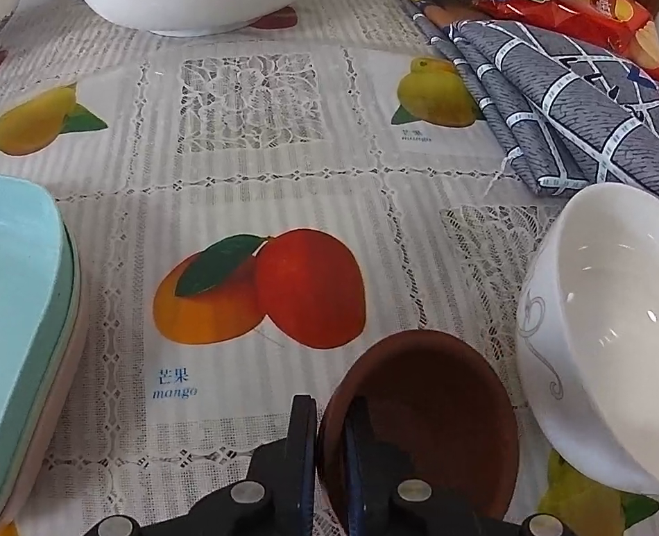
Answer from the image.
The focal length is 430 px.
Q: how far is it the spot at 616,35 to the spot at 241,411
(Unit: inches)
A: About 16.1 inches, straight-line.
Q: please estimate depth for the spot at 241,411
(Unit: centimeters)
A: Looks like 14.0 centimeters.
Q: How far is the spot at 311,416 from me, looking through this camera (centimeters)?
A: Close to 10.4 centimeters.
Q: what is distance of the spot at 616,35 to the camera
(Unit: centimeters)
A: Looks like 27.4 centimeters.
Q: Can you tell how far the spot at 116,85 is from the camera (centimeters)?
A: Maybe 21.7 centimeters.
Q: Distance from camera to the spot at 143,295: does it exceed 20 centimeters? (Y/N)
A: N
